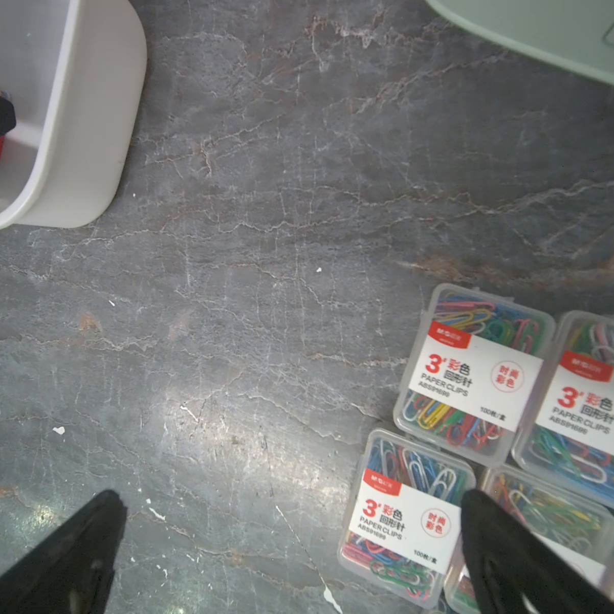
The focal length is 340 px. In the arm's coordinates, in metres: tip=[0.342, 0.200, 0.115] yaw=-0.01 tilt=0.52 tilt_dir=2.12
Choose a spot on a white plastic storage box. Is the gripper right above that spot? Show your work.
White plastic storage box: at (65, 60)
Going straight down, the gripper lands at: (347, 395)
Offset right in the image ~ -0.127 m
Offset up in the image ~ 0.158 m
Image right, in the arm's axes = (cos(yaw), sin(yaw)) = (cos(-0.01), sin(-0.01)) = (1.000, -0.010)
Image up, in the arm's axes = (-sin(yaw), cos(yaw)) = (0.010, 1.000)
Move = offset right * image right + offset up * image up = -0.127 * (1.000, -0.010) + 0.158 * (0.010, 1.000) = (-0.125, 0.159) m
New position = tip + move = (0.342, 0.200) + (-0.125, 0.159) = (0.217, 0.359) m
Distance to move = sqrt((-0.125)**2 + 0.159**2) = 0.202 m
Lined up (within 0.02 m)? 0.202 >= 0.02, so no
